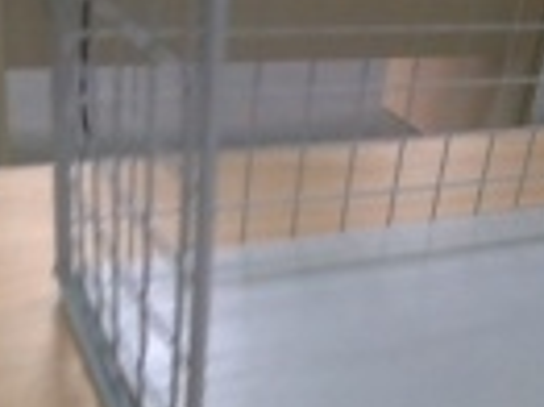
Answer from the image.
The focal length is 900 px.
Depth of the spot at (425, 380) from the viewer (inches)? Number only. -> 12.8
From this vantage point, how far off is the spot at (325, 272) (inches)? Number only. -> 15.3
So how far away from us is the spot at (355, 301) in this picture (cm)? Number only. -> 37.0
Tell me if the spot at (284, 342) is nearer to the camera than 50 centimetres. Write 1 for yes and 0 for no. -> 1
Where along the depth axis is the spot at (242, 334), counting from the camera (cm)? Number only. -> 34.1
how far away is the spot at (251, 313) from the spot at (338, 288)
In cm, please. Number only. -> 4.4
